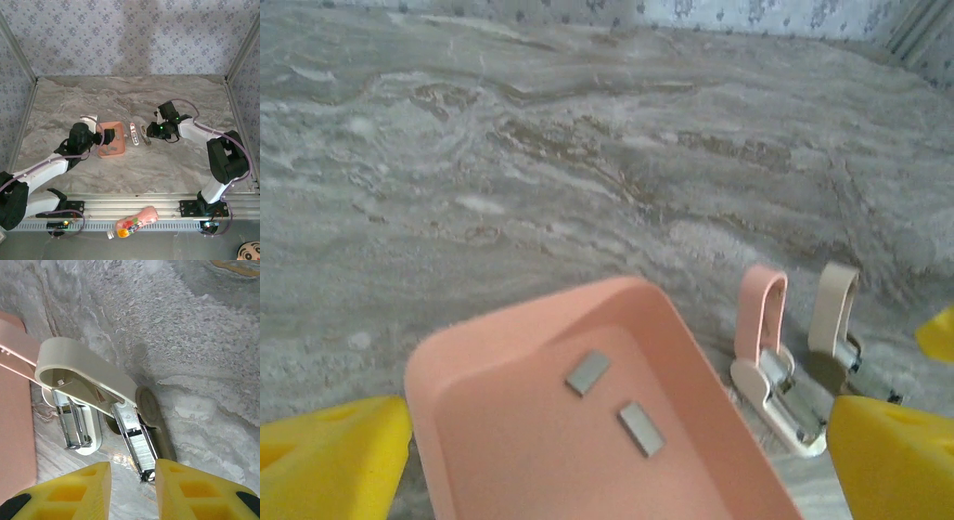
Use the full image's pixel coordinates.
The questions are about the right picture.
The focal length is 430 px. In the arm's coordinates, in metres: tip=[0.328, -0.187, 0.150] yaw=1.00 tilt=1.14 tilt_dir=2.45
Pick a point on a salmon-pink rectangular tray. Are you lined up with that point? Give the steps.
Salmon-pink rectangular tray: at (499, 326)
Where the gripper would land, going straight down: (548, 513)
Gap right in the picture ≈ -0.035 m
Gap up in the picture ≈ 0.073 m
Picture right, in the arm's axes = (cos(yaw), sin(yaw)) = (cos(1.00), sin(1.00)) = (0.540, 0.841)
Picture up, in the arm's axes = (-sin(yaw), cos(yaw)) = (-0.841, 0.540)
Move = gap right × picture right + gap up × picture up = -0.035 × (0.540, 0.841) + 0.073 × (-0.841, 0.540) = (-0.080, 0.010) m
Target = tip + move = (0.328, -0.187) + (-0.080, 0.010) = (0.248, -0.177) m
Length of the move = √((-0.080)² + 0.010²) = 0.081 m
Lined up (within 0.02 m)? 0.081 ≥ 0.02, so no
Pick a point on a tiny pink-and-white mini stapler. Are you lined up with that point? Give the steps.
Tiny pink-and-white mini stapler: at (770, 363)
Where the gripper would land, going straight down: (548, 513)
Gap right in the picture ≈ 0.118 m
Gap up in the picture ≈ 0.078 m
Picture right, in the arm's axes = (cos(yaw), sin(yaw)) = (cos(1.00), sin(1.00)) = (0.540, 0.841)
Picture up, in the arm's axes = (-sin(yaw), cos(yaw)) = (-0.841, 0.540)
Move = gap right × picture right + gap up × picture up = 0.118 × (0.540, 0.841) + 0.078 × (-0.841, 0.540) = (-0.002, 0.141) m
Target = tip + move = (0.328, -0.187) + (-0.002, 0.141) = (0.326, -0.046) m
Length of the move = √((-0.002)² + 0.141²) = 0.141 m
Lined up (within 0.02 m)? 0.141 ≥ 0.02, so no
